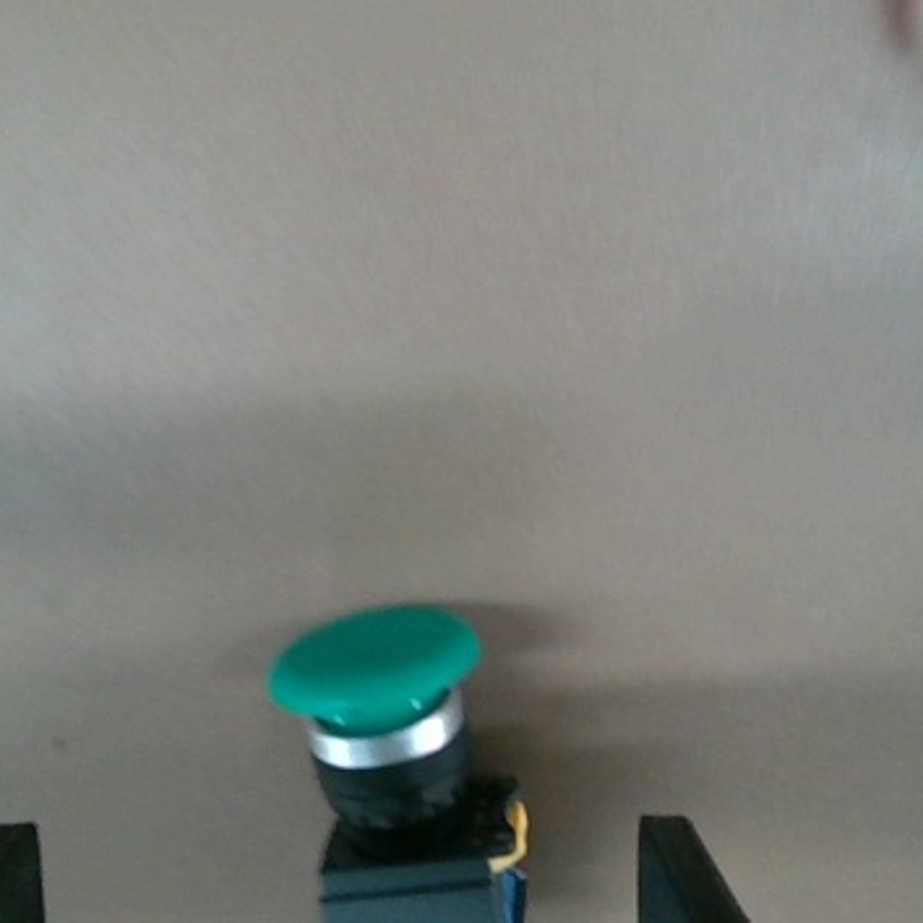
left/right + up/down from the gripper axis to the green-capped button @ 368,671 right: 3 millimetres, up: 22 millimetres
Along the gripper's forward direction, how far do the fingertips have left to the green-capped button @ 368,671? 20 millimetres
